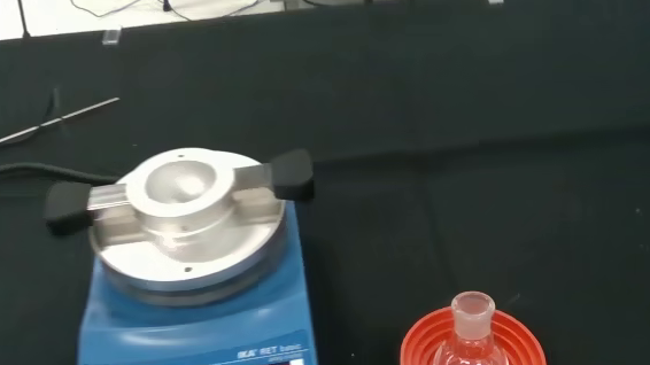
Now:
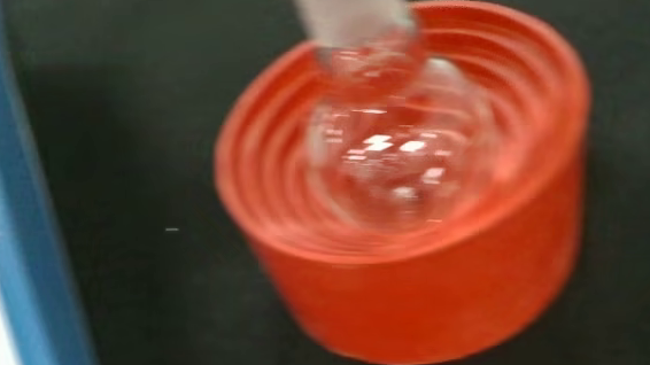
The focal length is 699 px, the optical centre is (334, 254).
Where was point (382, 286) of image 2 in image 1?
out of view
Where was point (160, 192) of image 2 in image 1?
[350, 333]
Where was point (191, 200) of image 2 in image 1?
[365, 343]
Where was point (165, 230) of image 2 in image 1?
[351, 354]
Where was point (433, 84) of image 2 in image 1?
[492, 355]
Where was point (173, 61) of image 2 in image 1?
[366, 259]
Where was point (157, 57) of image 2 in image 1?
[357, 254]
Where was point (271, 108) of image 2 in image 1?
[424, 332]
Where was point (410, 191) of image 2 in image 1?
out of view
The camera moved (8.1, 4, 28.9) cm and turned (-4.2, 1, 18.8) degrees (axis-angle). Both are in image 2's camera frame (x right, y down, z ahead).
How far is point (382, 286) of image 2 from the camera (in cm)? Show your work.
In image 1: out of view, so can't triangulate
Depth: about 16.3 cm
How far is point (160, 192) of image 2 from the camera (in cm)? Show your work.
In image 1: (350, 333)
Lens distortion: small
Without the rotation = (350, 333) rotated by (4.2, -1, -18.8) degrees = (354, 275)
Parallax in x = 354 - 160 = 194 px
Pixels from centre = 354 - 334 = 20 px
Depth = (focal length * move right - pixels from centre * move ahead) / parallax = (699 * 8.1 - 20 * 28.9) / 194 = (5661.9 - 578) / 194 = 5083.9 / 194 = 26.2 cm
